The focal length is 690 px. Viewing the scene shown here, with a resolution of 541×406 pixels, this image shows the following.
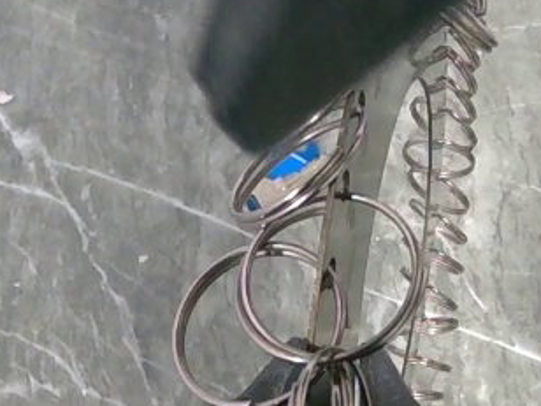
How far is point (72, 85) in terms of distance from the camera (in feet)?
1.39

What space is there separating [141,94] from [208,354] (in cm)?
15.4

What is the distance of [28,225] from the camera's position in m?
0.40

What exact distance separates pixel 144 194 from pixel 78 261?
0.05 meters

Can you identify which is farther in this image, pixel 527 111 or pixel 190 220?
pixel 190 220

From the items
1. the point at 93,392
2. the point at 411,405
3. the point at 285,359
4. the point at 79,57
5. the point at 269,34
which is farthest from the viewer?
the point at 79,57

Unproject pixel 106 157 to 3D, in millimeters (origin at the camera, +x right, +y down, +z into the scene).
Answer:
(-89, -24, 400)

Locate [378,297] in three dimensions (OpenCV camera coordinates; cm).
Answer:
(5.2, 4.5, 32.4)

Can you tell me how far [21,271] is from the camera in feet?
1.30

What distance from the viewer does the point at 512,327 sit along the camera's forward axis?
300 millimetres

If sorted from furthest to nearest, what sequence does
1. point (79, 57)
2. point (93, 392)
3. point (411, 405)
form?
point (79, 57) > point (93, 392) > point (411, 405)

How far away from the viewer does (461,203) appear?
0.32 metres

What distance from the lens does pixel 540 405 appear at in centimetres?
28.5

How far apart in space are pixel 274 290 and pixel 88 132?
14.7 cm

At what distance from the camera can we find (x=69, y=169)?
406 millimetres

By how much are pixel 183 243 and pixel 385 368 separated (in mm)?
257

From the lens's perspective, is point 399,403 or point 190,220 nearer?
point 399,403

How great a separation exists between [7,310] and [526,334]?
27.3 centimetres

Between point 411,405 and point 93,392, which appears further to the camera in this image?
point 93,392

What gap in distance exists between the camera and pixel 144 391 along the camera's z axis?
13.75 inches

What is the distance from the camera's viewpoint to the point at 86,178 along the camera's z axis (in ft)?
1.31

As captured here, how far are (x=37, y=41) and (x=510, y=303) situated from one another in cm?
31.5

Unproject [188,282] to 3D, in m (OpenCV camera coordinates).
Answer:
(-0.041, 0.041, 0.360)
